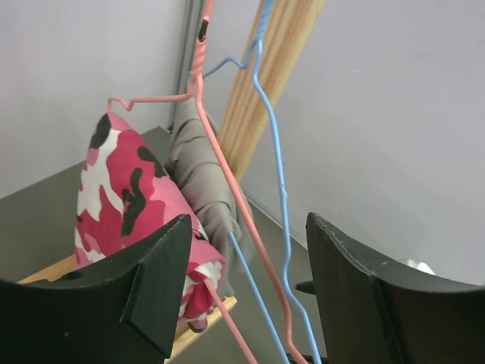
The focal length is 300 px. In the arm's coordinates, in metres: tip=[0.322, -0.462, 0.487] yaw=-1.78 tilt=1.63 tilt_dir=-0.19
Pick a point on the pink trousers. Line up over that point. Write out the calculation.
Pink trousers: pixel (129, 182)
Going straight down, the gripper lands: below the image
Gap right in the image ≈ -0.088 m
Gap up in the image ≈ 0.110 m
Image right, in the arm's axes = (cos(yaw), sin(yaw)) = (cos(-1.78), sin(-1.78)) = (-0.208, -0.978)
Image up, in the arm's axes = (-sin(yaw), cos(yaw)) = (0.978, -0.208)
Move = gap right · image right + gap up · image up = -0.088 · (-0.208, -0.978) + 0.110 · (0.978, -0.208) = (0.126, 0.063) m
New position = tip + move = (0.322, -0.462) + (0.126, 0.063) = (0.448, -0.399) m
Distance to move = √(0.126² + 0.063²) = 0.141 m
Lined up already (within 0.02 m)? 0.141 ≥ 0.02, so no
